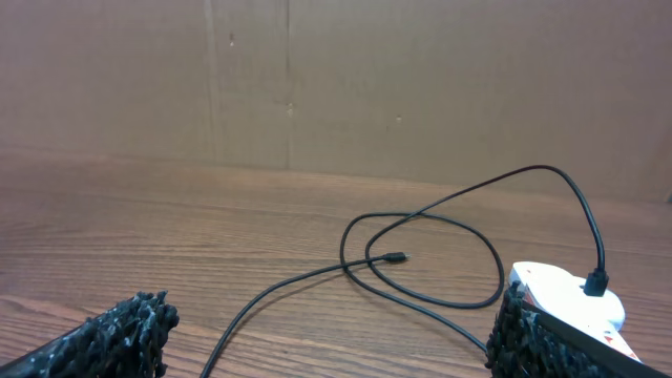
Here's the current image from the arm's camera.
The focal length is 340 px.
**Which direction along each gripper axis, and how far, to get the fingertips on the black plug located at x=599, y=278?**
21.5 cm to the right, 11.0 cm down, 14.8 cm forward

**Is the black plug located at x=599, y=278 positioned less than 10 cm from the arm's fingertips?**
no

